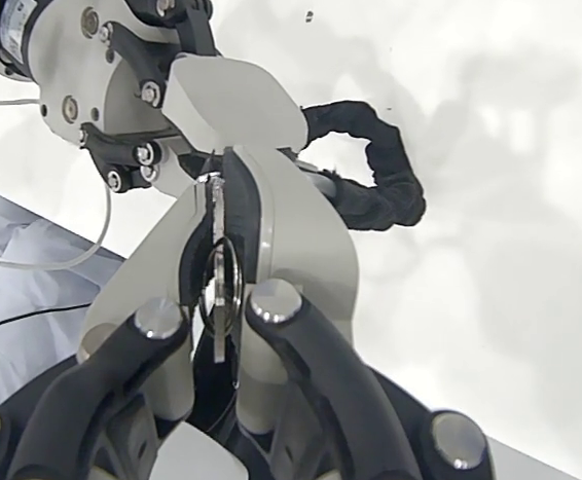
**Question:** Depth ordering question: the spot at 291,206 in front of the spot at 514,334 relative to the camera?
**Answer:** Yes.

**Question:** distance from the spot at 250,30 to the spot at 395,112? Round it.
**Answer:** Approximately 15 cm.

**Question:** Tell which is farther away: the spot at 407,3 or the spot at 136,433.
**Answer:** The spot at 407,3.

**Question:** Estimate the true distance between the spot at 291,206 and the spot at 522,240. Round it.
**Answer:** Approximately 33 cm.

**Question:** The spot at 136,433 from the spot at 514,334, distance? Round it.
**Answer:** Approximately 38 cm.

**Question:** What's the distance from my viewpoint to the spot at 395,112? Round it.
**Answer:** Approximately 40 cm.

**Question:** Tell me the distance from the viewpoint to the spot at 522,240. Round it.
**Answer:** Approximately 39 cm.

